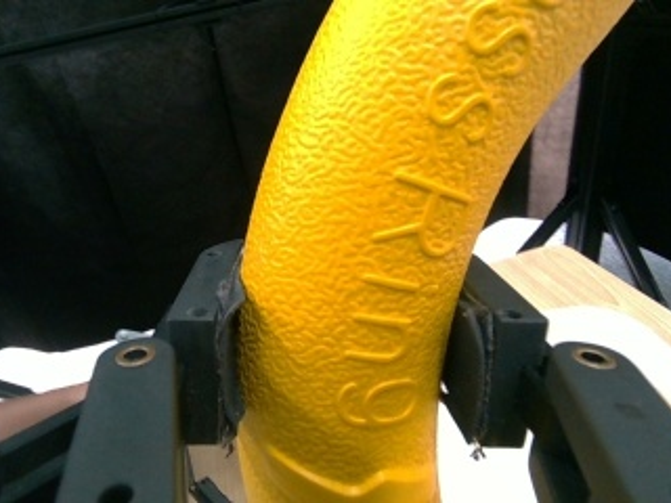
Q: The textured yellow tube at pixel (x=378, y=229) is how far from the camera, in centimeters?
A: 7.1cm
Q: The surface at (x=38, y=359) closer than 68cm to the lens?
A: no
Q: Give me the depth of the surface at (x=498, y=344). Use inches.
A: 3.0in
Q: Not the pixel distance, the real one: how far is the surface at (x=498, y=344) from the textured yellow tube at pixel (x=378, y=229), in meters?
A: 0.027m
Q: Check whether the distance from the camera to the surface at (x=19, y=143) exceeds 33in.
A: yes
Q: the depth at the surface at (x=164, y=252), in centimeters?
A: 132.2cm
